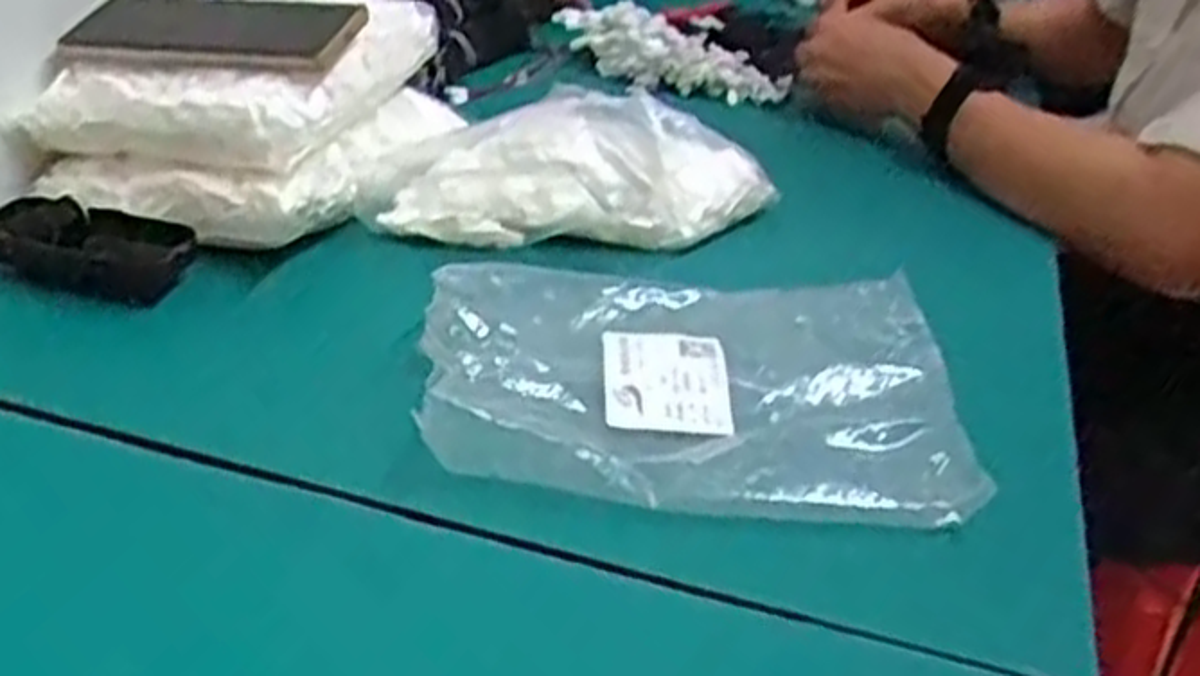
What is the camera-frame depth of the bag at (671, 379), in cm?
58.9
